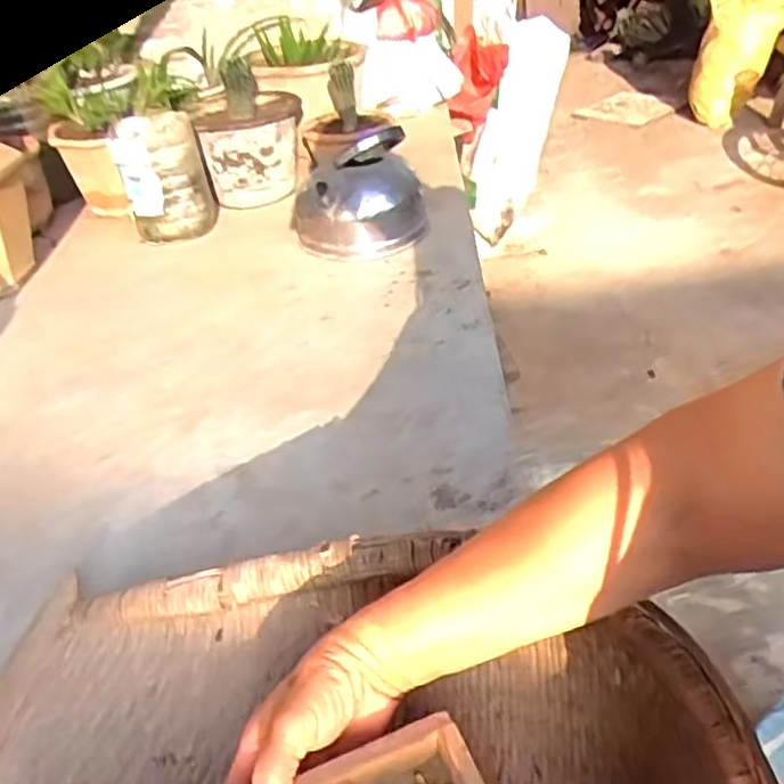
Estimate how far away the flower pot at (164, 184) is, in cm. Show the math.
Endpoints: (142, 115), (181, 240)
Physical size ≈ 22.9 cm
Apparent size = √((181 - 142)² + (240 - 115)²) = 131 px
Focal length ≈ 750 px
Depth = focal length × physical size / apparent size = 750 × 22.9 / 131 = 131.1 cm
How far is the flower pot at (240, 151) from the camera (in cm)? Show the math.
Endpoints: (258, 92), (258, 208)
Physical size ≈ 22.2 cm
Apparent size = 208 - 92 = 116 px
Depth = focal length × physical size / apparent size = 750 × 22.2 / 116 = 143.5 cm
